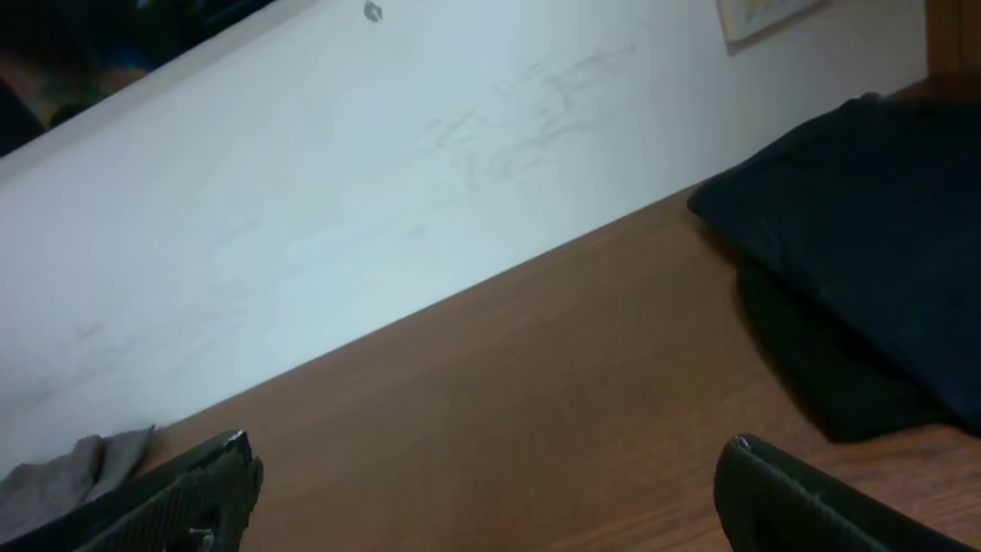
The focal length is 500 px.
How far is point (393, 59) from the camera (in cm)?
54.3
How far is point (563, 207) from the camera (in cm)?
62.9
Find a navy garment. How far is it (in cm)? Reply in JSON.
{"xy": [849, 206], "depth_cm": 39.8}
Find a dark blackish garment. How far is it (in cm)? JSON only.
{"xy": [860, 399], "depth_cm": 27.6}
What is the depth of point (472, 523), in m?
0.344
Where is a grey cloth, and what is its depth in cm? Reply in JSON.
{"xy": [46, 489], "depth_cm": 63.7}
